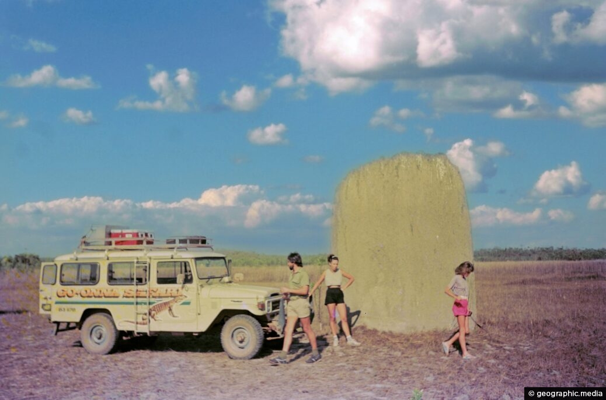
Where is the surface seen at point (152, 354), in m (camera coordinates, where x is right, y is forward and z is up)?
(-3.24, 13.52, -3.33)

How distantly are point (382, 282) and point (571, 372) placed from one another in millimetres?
4629

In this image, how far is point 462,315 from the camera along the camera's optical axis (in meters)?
11.6

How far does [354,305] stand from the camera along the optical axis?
14.6 m

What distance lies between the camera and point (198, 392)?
9.93m

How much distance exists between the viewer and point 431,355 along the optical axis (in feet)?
40.3

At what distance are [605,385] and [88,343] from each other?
33.1 feet

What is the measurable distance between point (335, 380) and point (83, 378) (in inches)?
178

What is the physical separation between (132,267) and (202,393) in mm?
4223

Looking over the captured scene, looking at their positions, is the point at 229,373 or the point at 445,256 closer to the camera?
the point at 229,373

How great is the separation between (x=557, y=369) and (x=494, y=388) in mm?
1914

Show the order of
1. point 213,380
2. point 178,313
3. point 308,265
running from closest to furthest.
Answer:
point 213,380, point 178,313, point 308,265

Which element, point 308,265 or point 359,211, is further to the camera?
point 308,265

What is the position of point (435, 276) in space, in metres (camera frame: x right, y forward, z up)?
(2.93, 13.92, -1.70)

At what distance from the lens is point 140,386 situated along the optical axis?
1044 cm

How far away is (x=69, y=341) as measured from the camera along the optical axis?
50.6 feet

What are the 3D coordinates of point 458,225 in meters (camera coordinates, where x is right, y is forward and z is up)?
(3.54, 14.33, -0.58)

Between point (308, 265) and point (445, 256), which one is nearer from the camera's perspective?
point (445, 256)

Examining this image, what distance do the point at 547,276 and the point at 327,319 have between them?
842 inches

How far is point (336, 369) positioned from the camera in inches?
447

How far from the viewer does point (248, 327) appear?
40.3 feet

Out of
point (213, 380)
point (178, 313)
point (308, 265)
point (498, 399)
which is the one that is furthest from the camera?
point (308, 265)

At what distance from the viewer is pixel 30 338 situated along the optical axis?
16.2m
